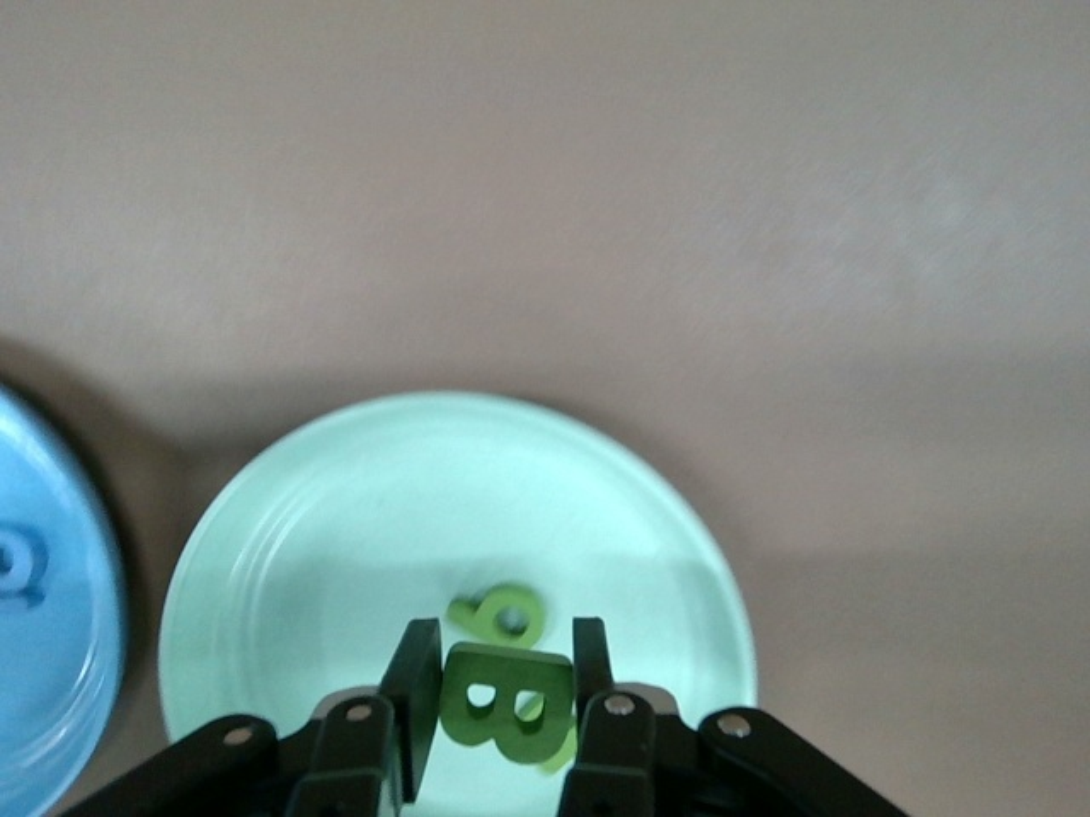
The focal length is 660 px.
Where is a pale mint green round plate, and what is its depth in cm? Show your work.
Position in the image: (406, 502)
Edge pixels: (177, 569), (720, 553)
Size in pixels = sqrt((720 - 177)^2 + (569 - 553)^2) = 543 px
Physical size ≈ 18.2 cm
Distance from the camera = focal length * physical size / size in pixels = 660 * 18.2 / 543 = 22.1 cm
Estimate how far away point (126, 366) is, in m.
0.243
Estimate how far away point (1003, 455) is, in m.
0.226
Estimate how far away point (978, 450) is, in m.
0.227
